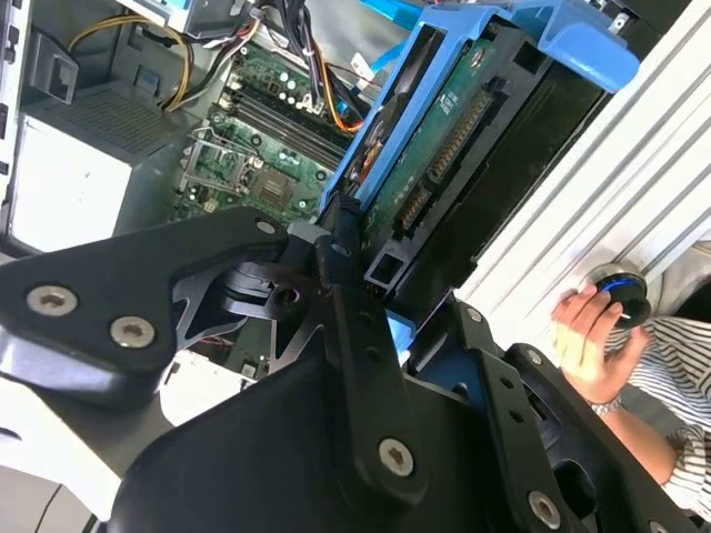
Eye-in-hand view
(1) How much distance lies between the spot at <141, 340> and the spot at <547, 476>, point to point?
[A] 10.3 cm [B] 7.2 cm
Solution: [B] 7.2 cm
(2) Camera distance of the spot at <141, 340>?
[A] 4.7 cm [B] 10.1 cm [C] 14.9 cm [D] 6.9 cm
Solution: [D] 6.9 cm
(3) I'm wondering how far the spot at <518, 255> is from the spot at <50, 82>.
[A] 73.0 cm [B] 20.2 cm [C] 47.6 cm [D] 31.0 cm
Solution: [C] 47.6 cm
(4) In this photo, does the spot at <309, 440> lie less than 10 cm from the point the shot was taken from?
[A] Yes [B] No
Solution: [A] Yes
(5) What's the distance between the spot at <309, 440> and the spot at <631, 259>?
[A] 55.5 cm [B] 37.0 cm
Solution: [A] 55.5 cm
